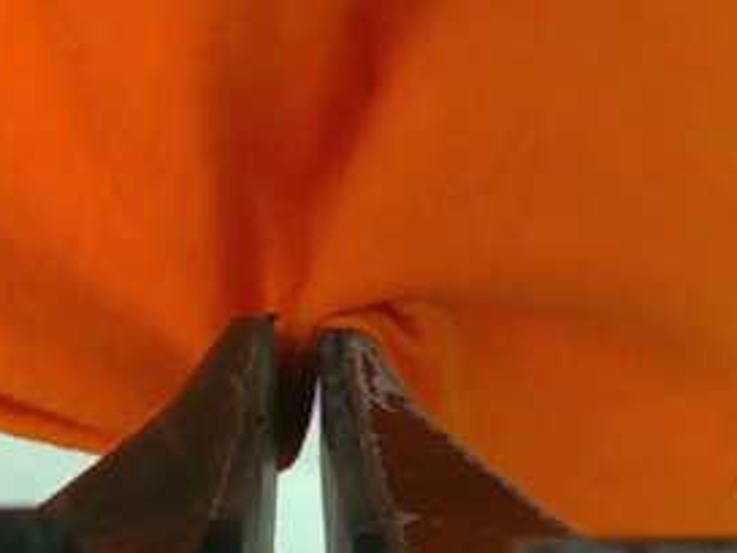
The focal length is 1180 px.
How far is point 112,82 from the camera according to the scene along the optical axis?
0.234m

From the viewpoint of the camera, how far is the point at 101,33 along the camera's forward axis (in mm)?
234

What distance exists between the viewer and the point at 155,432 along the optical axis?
0.102m

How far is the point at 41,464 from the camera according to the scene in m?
0.347

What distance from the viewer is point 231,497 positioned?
0.294ft
